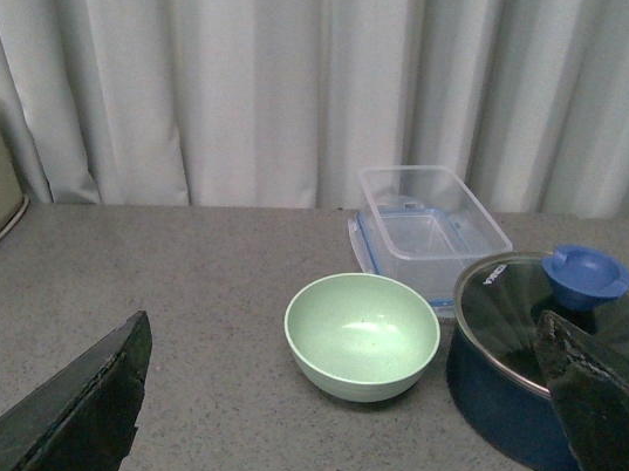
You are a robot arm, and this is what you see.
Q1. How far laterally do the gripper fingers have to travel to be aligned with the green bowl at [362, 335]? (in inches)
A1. 2.3 inches to the right

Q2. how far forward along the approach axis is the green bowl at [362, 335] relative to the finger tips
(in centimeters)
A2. 26.7 centimeters

